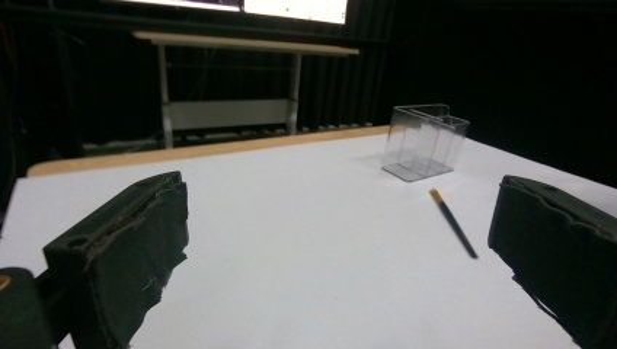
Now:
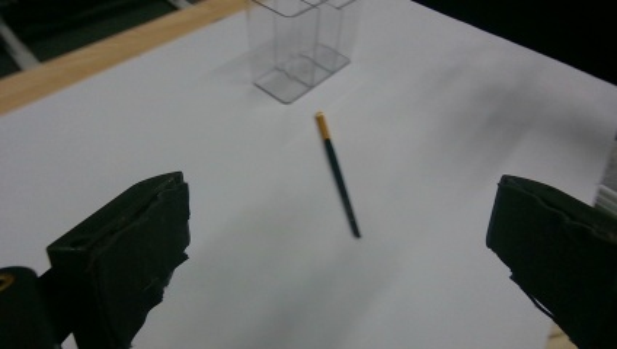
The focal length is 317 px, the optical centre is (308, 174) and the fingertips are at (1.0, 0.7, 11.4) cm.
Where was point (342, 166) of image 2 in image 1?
[456, 217]
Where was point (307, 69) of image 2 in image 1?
[422, 168]
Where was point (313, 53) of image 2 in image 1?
[428, 162]
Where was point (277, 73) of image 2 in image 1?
[399, 167]
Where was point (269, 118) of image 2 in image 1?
[393, 187]
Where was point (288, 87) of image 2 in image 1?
[408, 174]
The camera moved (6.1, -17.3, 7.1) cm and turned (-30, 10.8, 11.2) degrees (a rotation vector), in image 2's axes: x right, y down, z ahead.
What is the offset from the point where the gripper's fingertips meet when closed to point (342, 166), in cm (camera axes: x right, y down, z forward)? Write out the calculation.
In image 1: (456, 217)
Lens distortion: small
Corrected for the turn = (456, 217) rotated by (30, -10.8, -11.2) degrees = (386, 22)
Disparity in y = 22 − 166 = -144 px
Pixels from centre = 22 − 174 = -152 px
Depth = (focal length × move down − pixels from centre × move ahead) ÷ disparity = (317 × (-17.3) − (-152) × 7.1) ÷ (-144) = (-5484.1 − (-1079.2)) ÷ (-144) = -4404.9 ÷ (-144) = 30.6 cm
Right of the camera = (x − centre x) × depth ÷ focal length = (342 − 308) × 30.6 ÷ 317 = 3.3 cm
Down from the camera = (y − centre y) × depth ÷ focal length = (166 − 174) × 30.6 ÷ 317 = -0.8 cm
Offset = (right, down, depth) − fingertips = (3.3, -0.8, 30.6) − (1.0, 0.7, 11.4) = (2.3, -1.5, 19.2) cm
Between the fingers? no
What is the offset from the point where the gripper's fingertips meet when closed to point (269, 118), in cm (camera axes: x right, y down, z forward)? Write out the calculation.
In image 1: (393, 187)
Lens distortion: small
Corrected for the turn = (393, 187) rotated by (30, -10.8, -11.2) degrees = (321, -2)
Disparity in y = -2 − 118 = -120 px
Pixels from centre = -2 − 174 = -176 px
Depth = (focal length × move down − pixels from centre × move ahead) ÷ disparity = (317 × (-17.3) − (-176) × 7.1) ÷ (-120) = (-5484.1 − (-1249.6)) ÷ (-120) = -4234.5 ÷ (-120) = 35.3 cm
Right of the camera = (x − centre x) × depth ÷ focal length = (269 − 308) × 35.3 ÷ 317 = -4.3 cm
Down from the camera = (y − centre y) × depth ÷ focal length = (118 − 174) × 35.3 ÷ 317 = -6.2 cm
Offset = (right, down, depth) − fingertips = (-4.3, -6.2, 35.3) − (1.0, 0.7, 11.4) = (-5.3, -6.9, 23.9) cm
Between the fingers? no
